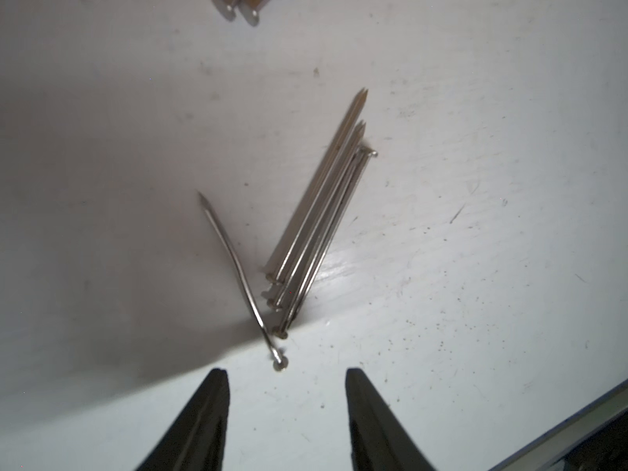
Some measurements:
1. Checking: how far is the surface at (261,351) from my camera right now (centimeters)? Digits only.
11.1
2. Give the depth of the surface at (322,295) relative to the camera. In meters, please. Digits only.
0.116
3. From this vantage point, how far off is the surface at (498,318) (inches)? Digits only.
6.8
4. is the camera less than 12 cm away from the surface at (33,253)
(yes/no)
yes
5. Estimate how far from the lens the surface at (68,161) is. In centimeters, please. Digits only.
6.9
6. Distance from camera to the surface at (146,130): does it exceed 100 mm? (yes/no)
no
